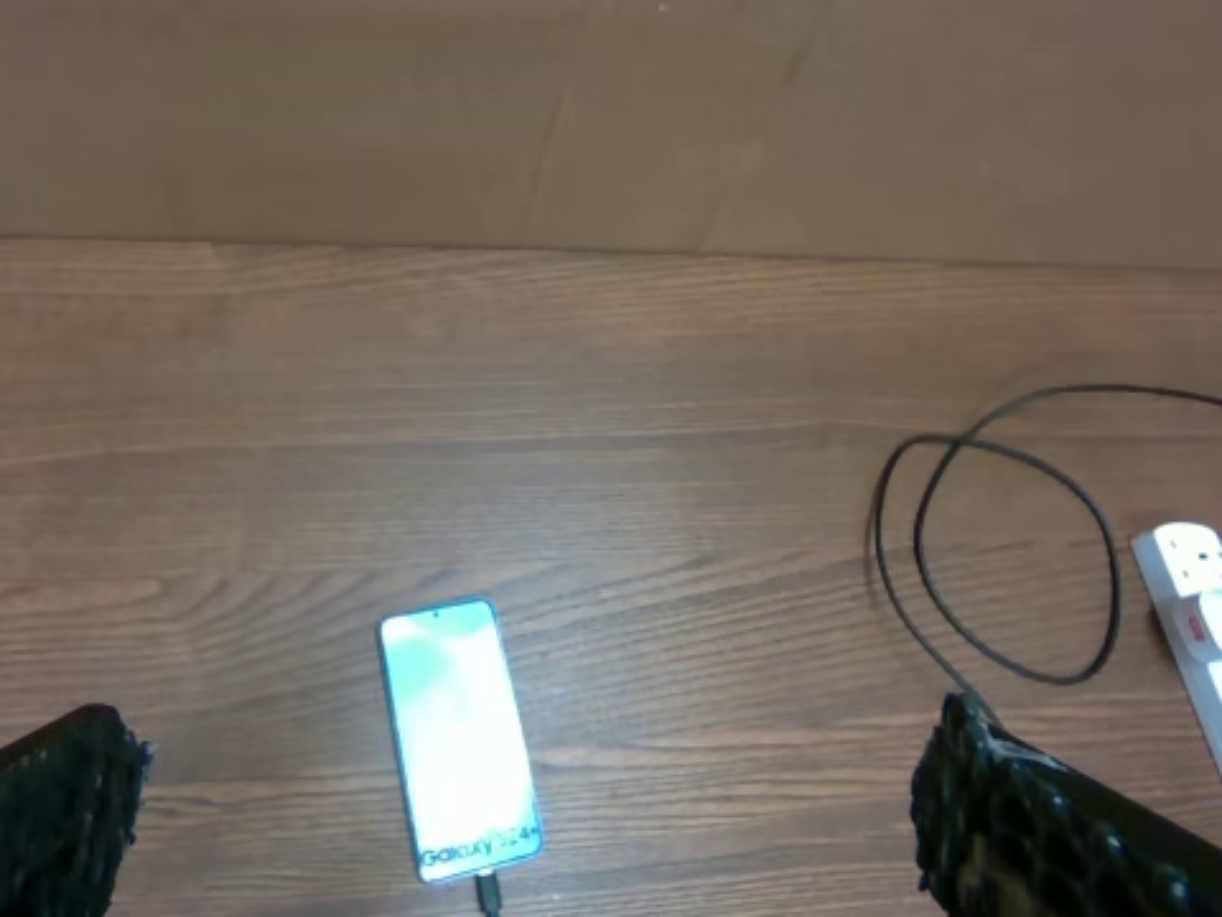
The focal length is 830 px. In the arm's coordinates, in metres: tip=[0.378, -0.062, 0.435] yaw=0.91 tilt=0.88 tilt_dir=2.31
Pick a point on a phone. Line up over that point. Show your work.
Phone: at (454, 717)
Spot straight below the gripper: (384, 801)
Error right in the image ≈ 0.038 m
Error up in the image ≈ 0.050 m
Image right, in the arm's axes = (cos(yaw), sin(yaw)) = (cos(0.91), sin(0.91)) = (0.614, 0.790)
Image up, in the arm's axes = (-sin(yaw), cos(yaw)) = (-0.790, 0.614)
Move = error right · image right + error up · image up = 0.038 · (0.614, 0.790) + 0.050 · (-0.790, 0.614) = (-0.016, 0.061) m
Goal = tip + move = (0.378, -0.062) + (-0.016, 0.061) = (0.362, -0.001) m
Distance to move = √((-0.016)² + 0.061²) = 0.063 m
Lined up already (within 0.02 m)? 0.063 ≥ 0.02, so no
